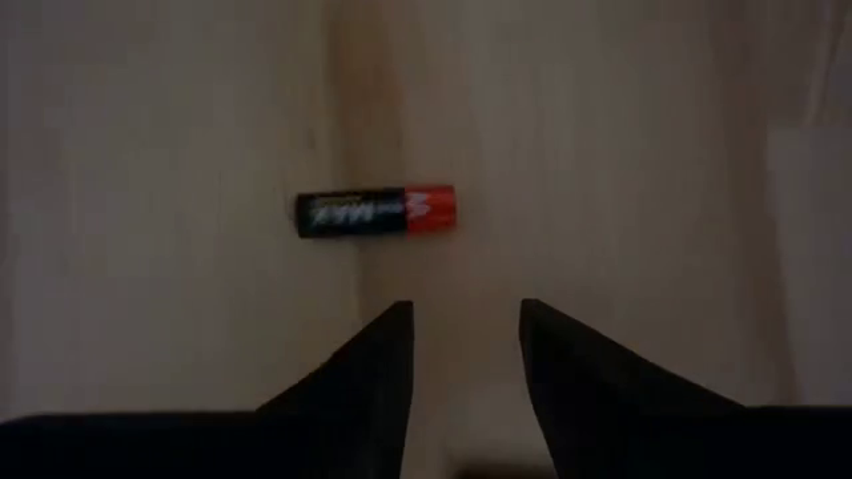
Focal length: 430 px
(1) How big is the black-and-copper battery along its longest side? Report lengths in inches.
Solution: 2.0
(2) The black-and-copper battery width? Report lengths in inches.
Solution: 0.6
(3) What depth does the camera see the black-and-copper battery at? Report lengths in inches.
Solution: 5.4
